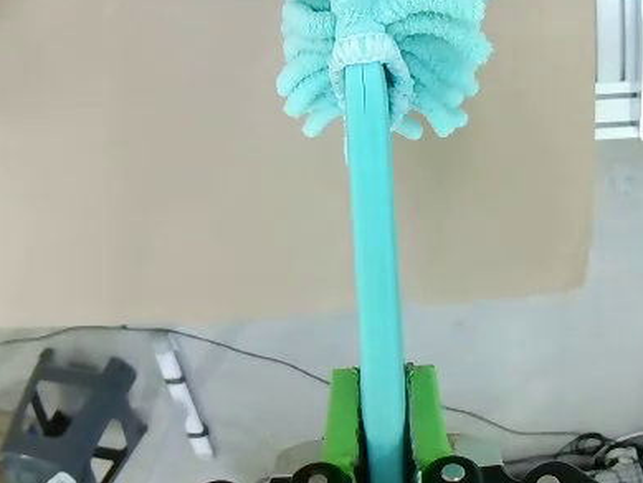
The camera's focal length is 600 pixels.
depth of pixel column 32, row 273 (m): 0.520
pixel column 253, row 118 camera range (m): 0.433
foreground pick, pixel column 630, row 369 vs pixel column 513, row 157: pixel column 513, row 157
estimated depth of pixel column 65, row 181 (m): 0.472
